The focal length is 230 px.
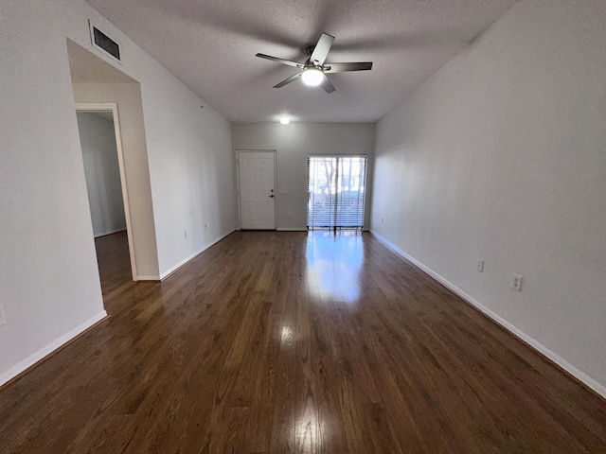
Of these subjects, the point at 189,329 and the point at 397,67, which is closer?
the point at 189,329

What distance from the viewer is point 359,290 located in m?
2.54

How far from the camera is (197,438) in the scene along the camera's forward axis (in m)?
1.04

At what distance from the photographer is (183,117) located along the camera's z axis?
331cm

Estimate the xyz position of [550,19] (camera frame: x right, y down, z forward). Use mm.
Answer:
(1643, -1379, 1533)

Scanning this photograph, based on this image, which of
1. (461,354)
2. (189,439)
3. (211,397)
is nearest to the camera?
(189,439)

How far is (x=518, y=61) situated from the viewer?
5.83ft

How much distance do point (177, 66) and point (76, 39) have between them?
1230mm

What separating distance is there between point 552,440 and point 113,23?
4047 mm

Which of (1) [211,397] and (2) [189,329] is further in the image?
(2) [189,329]

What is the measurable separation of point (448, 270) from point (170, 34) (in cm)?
377

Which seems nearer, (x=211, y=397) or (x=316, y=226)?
(x=211, y=397)

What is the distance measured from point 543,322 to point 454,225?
1177 mm

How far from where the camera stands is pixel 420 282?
279 cm

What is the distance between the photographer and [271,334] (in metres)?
1.78

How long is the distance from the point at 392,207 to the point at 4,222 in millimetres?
4562

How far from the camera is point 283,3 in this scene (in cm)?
182

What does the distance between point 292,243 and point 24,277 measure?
356cm

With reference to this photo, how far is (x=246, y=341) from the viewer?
66.9 inches

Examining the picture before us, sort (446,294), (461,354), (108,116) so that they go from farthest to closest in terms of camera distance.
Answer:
(108,116)
(446,294)
(461,354)

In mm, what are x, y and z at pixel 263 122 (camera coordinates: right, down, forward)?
(-913, -2432, 5371)

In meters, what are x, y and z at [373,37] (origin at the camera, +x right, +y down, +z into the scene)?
(0.69, -1.85, 2.25)

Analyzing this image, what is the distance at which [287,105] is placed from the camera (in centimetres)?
420
